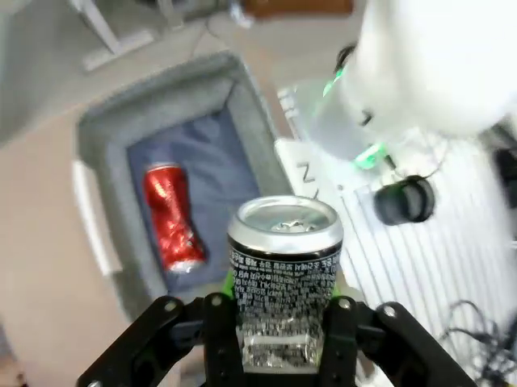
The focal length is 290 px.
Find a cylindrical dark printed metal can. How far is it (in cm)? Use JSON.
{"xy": [284, 238], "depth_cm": 10.1}
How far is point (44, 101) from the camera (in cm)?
126.1
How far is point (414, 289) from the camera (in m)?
0.510
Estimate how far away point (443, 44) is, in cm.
19.0
